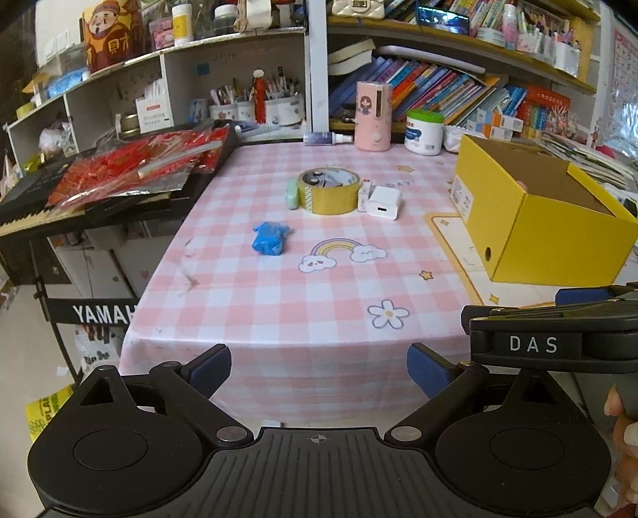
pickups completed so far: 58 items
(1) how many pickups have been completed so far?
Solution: 58 items have been picked up so far.
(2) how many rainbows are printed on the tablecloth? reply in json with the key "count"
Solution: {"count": 1}
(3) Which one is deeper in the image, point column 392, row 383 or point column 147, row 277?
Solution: point column 147, row 277
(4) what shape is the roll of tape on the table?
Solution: round, like a ring
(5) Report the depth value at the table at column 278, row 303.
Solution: 29.5 cm
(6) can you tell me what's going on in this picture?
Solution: a black gripper is in front of a table with a pink and white checked cloth, holding a roll of tape, a yellow box and other small items, with a keyboard to the left and cluttered shelves of books and supplies behind.
